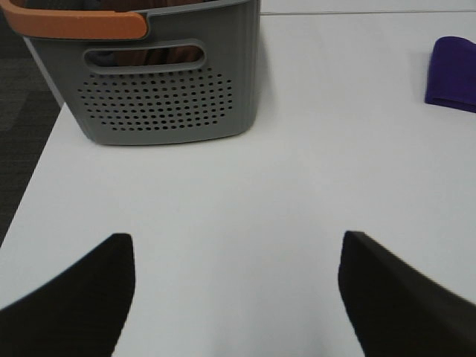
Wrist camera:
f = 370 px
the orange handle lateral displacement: left 0.160 m
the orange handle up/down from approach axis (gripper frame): up 0.070 m
